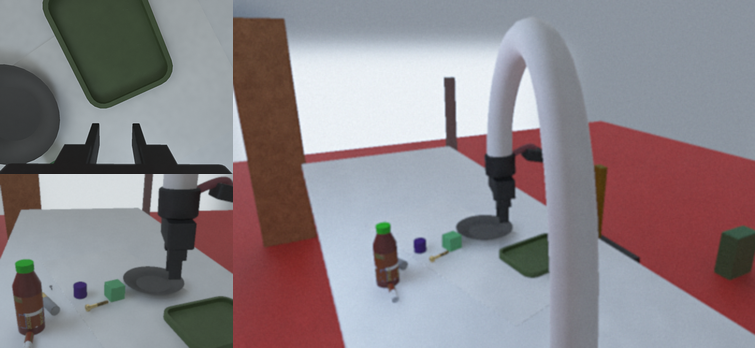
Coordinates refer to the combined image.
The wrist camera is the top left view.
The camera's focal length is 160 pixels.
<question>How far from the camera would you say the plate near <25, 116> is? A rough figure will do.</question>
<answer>24 centimetres.</answer>
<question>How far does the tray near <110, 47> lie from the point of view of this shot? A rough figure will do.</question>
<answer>23 centimetres.</answer>
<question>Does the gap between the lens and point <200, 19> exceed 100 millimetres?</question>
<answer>Yes.</answer>
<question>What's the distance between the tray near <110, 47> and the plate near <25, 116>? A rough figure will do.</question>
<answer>16 centimetres.</answer>
